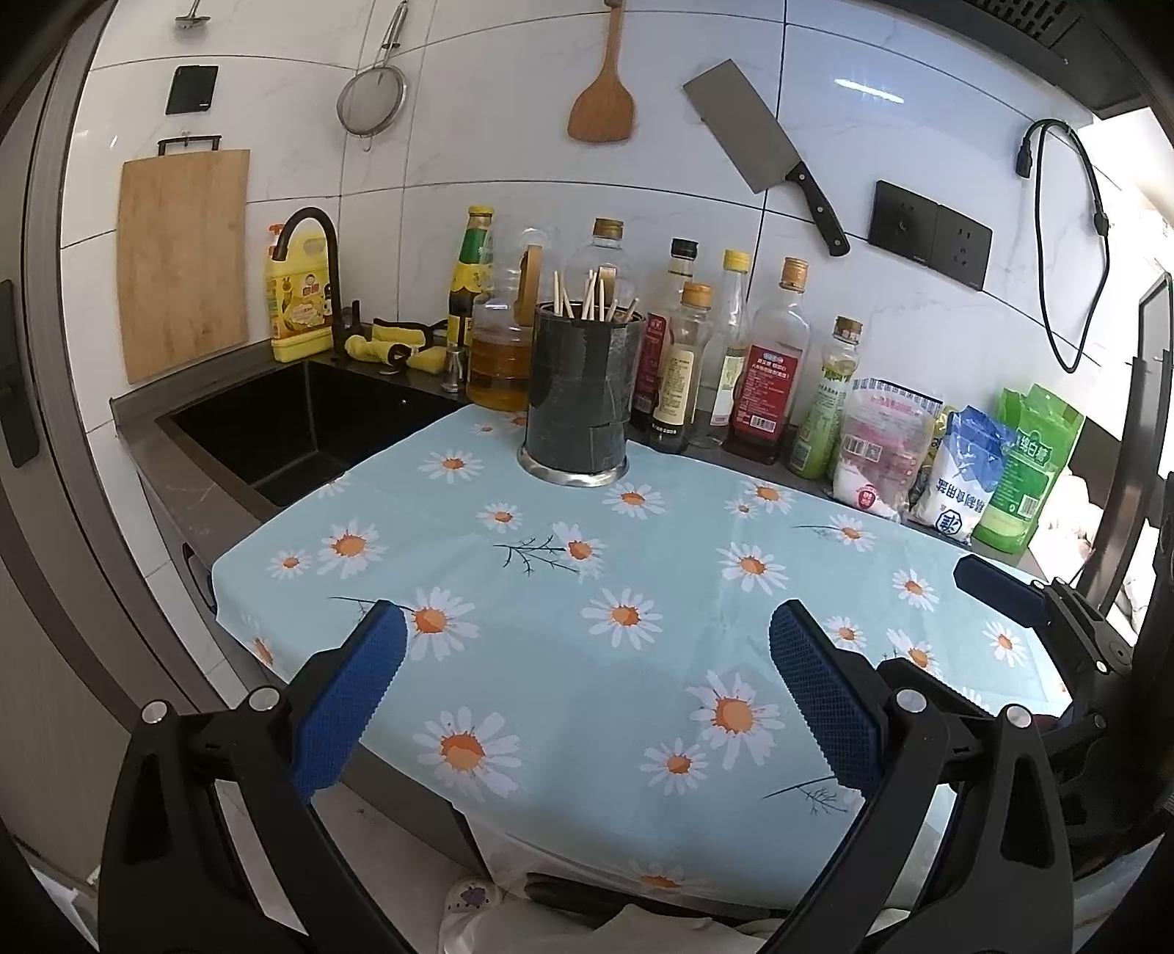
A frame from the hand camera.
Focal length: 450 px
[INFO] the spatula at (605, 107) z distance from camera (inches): 18.2
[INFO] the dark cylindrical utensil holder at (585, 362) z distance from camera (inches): 15.4
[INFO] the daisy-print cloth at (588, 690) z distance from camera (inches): 9.8
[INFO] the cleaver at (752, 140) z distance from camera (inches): 16.4
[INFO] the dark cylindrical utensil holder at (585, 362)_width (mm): 98
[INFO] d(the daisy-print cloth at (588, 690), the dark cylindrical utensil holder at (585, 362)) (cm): 26.9
